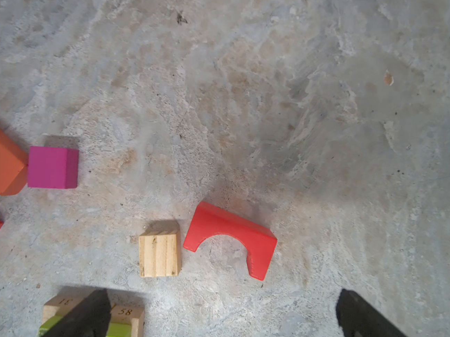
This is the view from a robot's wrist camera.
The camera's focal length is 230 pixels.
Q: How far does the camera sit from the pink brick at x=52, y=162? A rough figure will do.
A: About 18 cm from the camera.
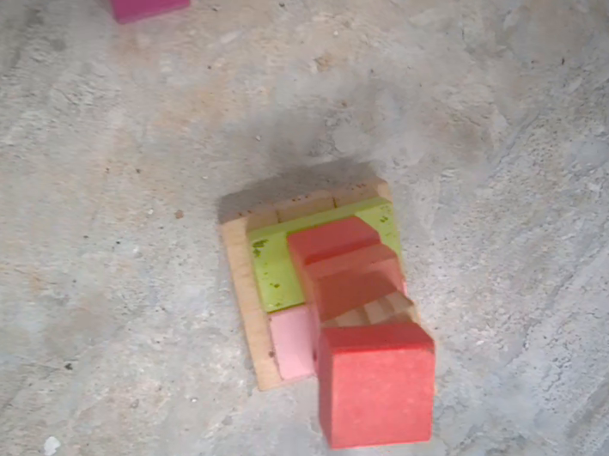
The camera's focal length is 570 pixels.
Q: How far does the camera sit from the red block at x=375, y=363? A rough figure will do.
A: About 16 cm from the camera.
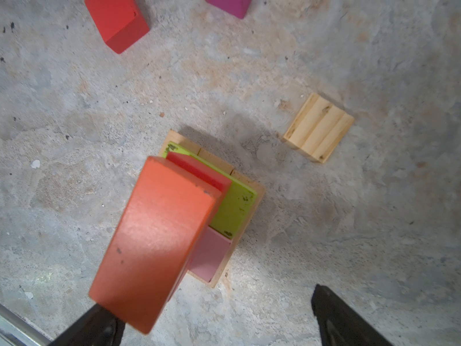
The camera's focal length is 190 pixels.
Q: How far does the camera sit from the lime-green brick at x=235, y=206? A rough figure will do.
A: About 11 cm from the camera.
